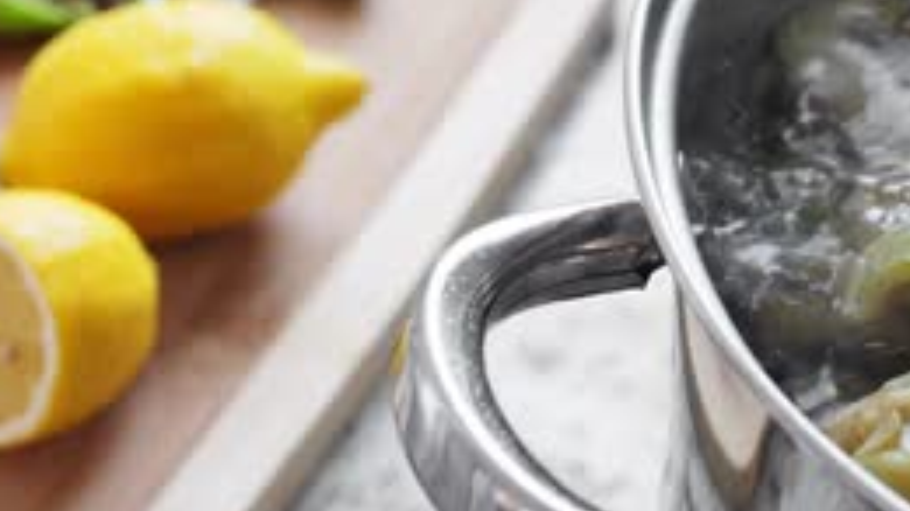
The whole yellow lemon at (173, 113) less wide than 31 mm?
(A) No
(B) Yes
(A)
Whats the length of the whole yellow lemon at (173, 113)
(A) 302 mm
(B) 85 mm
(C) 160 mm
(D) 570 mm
(B)
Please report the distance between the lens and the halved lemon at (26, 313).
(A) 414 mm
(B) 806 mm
(B)
